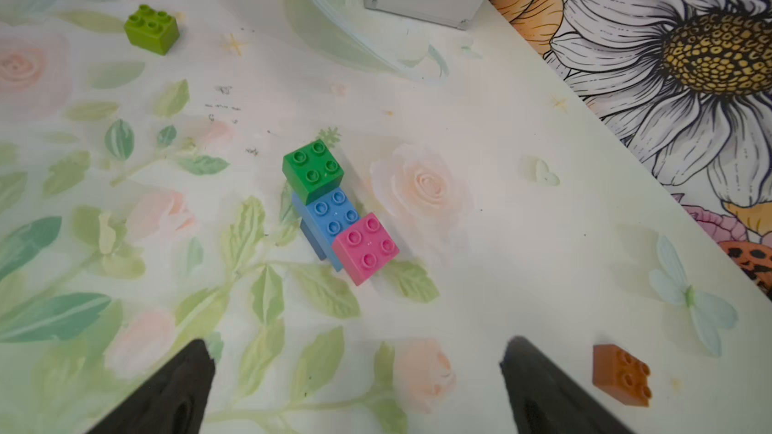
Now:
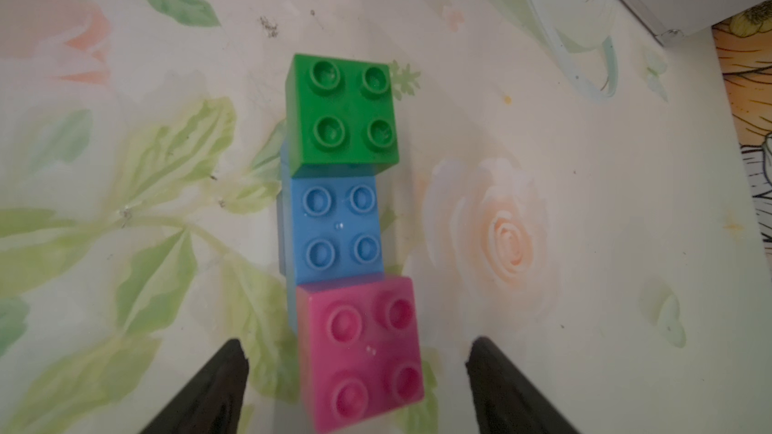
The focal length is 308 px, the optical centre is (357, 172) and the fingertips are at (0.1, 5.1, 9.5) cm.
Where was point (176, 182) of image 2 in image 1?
[251, 246]
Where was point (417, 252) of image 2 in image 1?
[382, 214]
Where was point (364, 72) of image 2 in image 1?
[312, 147]
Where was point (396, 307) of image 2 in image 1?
[370, 222]
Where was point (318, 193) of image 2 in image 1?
[319, 205]
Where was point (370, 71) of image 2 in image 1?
[314, 145]
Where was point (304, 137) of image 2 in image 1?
[304, 182]
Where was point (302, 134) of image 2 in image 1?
[302, 181]
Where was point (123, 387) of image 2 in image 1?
[278, 346]
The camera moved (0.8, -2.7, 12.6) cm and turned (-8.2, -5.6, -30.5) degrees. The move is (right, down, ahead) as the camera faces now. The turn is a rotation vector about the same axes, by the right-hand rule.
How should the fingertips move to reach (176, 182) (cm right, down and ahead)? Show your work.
Match in image 1: (251, 246)
Lens distortion: small
With the camera's turn undone = (251, 246) rotated by (8.2, 5.6, 30.5) degrees = (273, 148)
Parallax in x = 273 - 176 = 97 px
Pixels from centre = 273 - 357 = -84 px
Depth = (focal length * move right - pixels from centre * move ahead) / parallax = (308 * 0.8 - (-84) * 12.6) / 97 = (246.4 - (-1058.4)) / 97 = 1304.8 / 97 = 13.5 cm
Right of the camera = (x - centre x) * depth / focal length = (176 - 357) * 13.5 / 308 = -7.9 cm
Down from the camera = (y - centre y) * depth / focal length = (182 - 172) * 13.5 / 308 = 0.4 cm
Offset = (right, down, depth) - fingertips = (-7.9, 0.4, 13.5) - (0.1, 5.1, 9.5) = (-8.0, -4.7, 4.0) cm
Would the fingertips close on that exact spot? no
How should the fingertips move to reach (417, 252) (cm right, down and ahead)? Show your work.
Match in image 1: (382, 214)
Lens distortion: small
With the camera's turn undone = (382, 214) rotated by (8.2, 5.6, 30.5) degrees = (397, 187)
Parallax in y = 187 - 252 = -65 px
Pixels from centre = 187 - 172 = 15 px
Depth = (focal length * move down - pixels from centre * move ahead) / parallax = (308 * (-2.7) - 15 * 12.6) / (-65) = (-831.6 - 189) / (-65) = -1020.6 / (-65) = 15.7 cm
Right of the camera ~ 3.1 cm
Down from the camera ~ 3.8 cm
Offset = (right, down, depth) - fingertips = (3.1, 3.8, 15.7) - (0.1, 5.1, 9.5) = (3.0, -1.3, 6.2) cm
Would the fingertips close on that exact spot? no
